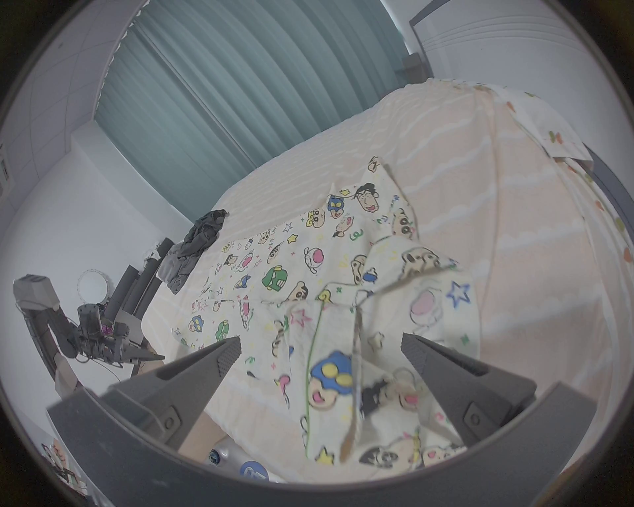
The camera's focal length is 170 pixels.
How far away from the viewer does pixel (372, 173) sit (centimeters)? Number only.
27.4
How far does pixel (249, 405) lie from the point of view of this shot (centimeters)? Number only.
17.5
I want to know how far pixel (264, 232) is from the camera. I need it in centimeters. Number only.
42.8
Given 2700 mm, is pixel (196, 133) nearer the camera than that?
Yep.
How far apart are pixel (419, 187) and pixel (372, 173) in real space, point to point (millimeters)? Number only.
85
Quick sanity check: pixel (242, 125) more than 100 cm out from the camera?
Yep.
